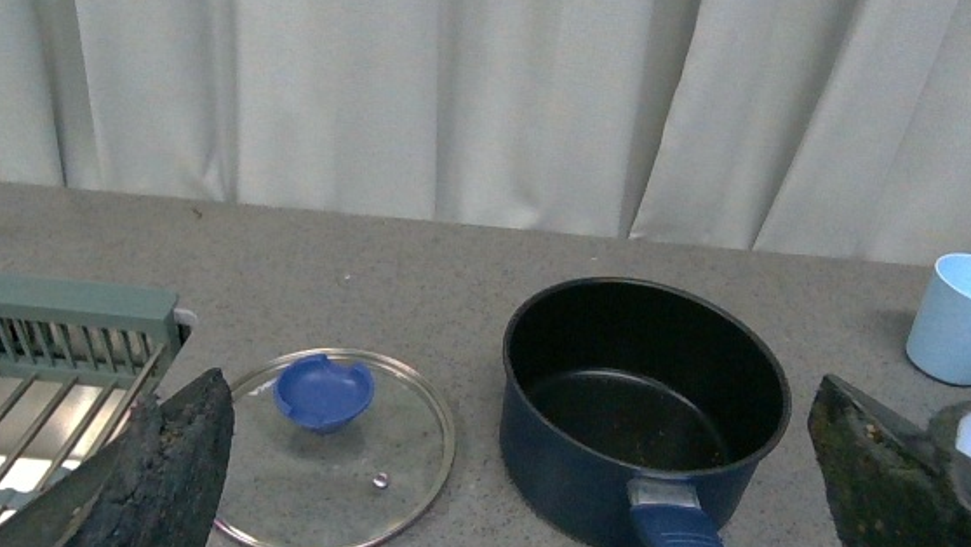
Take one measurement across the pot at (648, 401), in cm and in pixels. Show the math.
Real span ~ 13.7 cm
Edges: (506, 461), (745, 485)
Span in pixels = sqrt((745 - 506)**2 + (485 - 461)**2) = 240 px
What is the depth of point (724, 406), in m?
0.470
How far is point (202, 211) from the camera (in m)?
0.706
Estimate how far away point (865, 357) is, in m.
0.578
